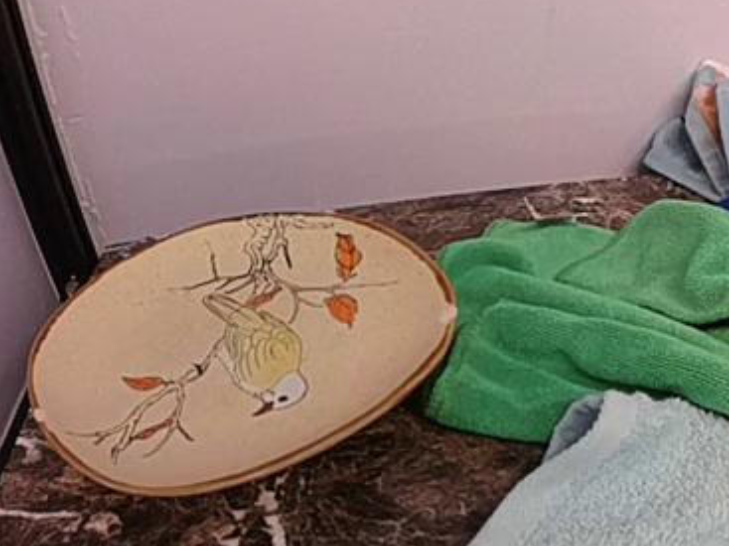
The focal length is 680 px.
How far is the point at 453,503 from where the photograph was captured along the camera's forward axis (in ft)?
0.765

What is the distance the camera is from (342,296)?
33.5cm

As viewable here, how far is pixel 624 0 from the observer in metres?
0.410

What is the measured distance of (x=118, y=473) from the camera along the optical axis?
9.32 inches

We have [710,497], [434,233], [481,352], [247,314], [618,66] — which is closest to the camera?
[710,497]

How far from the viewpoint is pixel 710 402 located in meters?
0.217

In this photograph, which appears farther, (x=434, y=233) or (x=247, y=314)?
(x=434, y=233)

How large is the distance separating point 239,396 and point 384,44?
0.254 m

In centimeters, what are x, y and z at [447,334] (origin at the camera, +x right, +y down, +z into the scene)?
(3.4, 2.5, 27.3)

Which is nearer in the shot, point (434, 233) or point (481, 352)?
point (481, 352)

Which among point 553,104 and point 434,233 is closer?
point 434,233

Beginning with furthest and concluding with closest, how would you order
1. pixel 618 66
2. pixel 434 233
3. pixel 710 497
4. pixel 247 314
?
pixel 618 66 > pixel 434 233 > pixel 247 314 > pixel 710 497

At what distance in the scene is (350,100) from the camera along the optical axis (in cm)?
44.2

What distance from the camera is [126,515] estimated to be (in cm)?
24.4

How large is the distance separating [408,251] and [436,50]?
0.166 meters

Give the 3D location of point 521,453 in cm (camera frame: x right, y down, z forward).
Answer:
(6.0, 6.8, 24.8)

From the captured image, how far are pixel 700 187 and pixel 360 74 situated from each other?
0.234 m

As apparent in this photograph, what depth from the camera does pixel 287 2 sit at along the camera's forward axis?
40.8 centimetres

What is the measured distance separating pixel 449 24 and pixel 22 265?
0.323 metres

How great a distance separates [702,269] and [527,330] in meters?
0.085

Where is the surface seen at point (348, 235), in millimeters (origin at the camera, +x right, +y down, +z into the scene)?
(-8, -20, 365)

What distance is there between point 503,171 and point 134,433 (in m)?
0.312

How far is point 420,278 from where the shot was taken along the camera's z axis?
0.319m
